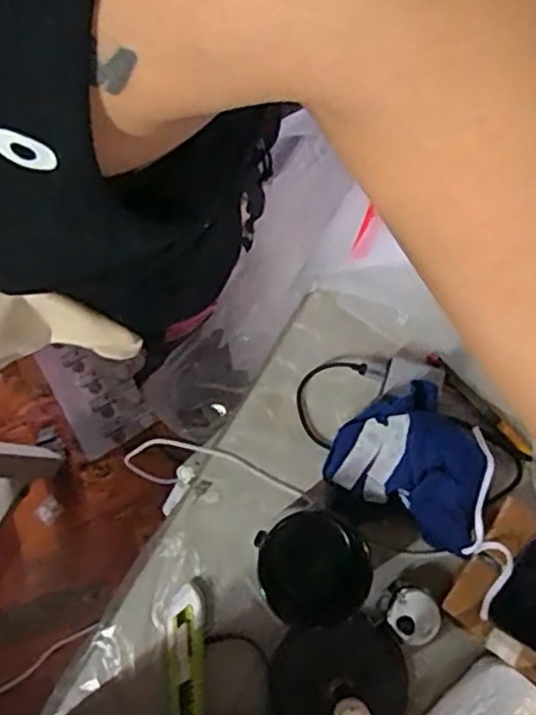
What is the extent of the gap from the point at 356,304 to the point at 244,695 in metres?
0.347

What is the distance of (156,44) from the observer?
0.173 m

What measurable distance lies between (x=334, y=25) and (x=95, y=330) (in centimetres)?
42.7

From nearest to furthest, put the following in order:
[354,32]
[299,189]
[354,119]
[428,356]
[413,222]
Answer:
1. [354,32]
2. [354,119]
3. [413,222]
4. [428,356]
5. [299,189]

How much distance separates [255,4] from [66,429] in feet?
4.294

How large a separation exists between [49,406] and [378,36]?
4.478 ft

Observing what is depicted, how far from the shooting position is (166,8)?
0.162 metres

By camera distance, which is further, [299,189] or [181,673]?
[299,189]

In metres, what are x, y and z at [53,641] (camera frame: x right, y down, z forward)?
(-0.409, 0.541, 1.288)

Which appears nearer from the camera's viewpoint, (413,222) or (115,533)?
(413,222)

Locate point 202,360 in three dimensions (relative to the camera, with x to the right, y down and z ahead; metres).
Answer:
(-0.092, 0.003, 0.931)

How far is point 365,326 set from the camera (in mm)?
601

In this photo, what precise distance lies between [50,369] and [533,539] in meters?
1.090

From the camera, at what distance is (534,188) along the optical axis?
0.168 m

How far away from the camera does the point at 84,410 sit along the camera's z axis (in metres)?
1.375

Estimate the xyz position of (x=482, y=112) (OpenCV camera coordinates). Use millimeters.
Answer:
(51, -58, 155)

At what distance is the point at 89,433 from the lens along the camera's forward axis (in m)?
1.371

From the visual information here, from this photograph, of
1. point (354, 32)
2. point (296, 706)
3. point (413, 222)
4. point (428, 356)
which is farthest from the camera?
point (428, 356)

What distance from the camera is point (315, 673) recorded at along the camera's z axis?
524mm

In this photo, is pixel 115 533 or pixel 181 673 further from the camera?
pixel 115 533

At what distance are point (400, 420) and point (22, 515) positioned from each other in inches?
41.60

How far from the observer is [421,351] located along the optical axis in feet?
1.965

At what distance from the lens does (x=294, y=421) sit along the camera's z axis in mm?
591
